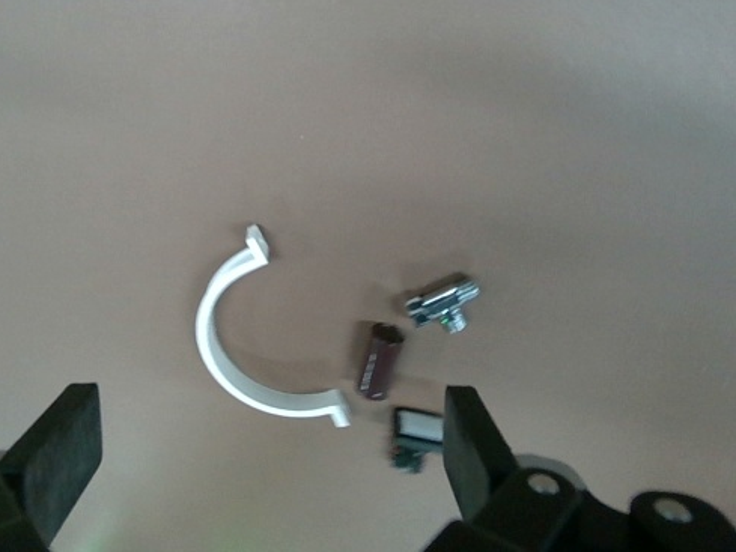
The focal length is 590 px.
How far forward of the tool tip is the white curved plastic clip at (212, 346), along the tool axis? I need it in cm. Round it. Leave out the unit.
Answer: 34
What lateral offset do the fingertips have to make up to be aligned with the white curved plastic clip at (212, 346)? I need it in cm. Round it.
Answer: left: 7
